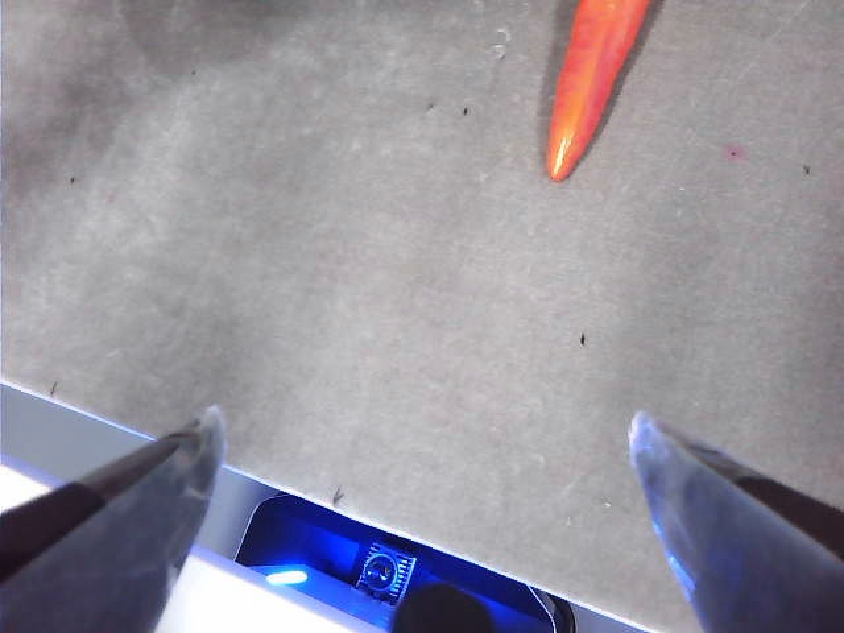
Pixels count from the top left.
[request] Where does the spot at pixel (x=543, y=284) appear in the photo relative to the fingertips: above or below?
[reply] Above.
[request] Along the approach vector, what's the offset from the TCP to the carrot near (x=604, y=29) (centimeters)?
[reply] 25.5 centimeters.
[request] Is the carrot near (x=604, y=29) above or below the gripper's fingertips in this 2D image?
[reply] Above.
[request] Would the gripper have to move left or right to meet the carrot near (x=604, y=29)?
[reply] Right.
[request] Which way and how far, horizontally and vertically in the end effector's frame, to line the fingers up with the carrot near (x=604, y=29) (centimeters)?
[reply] Right by 9.7 centimeters / up by 10.0 centimeters.
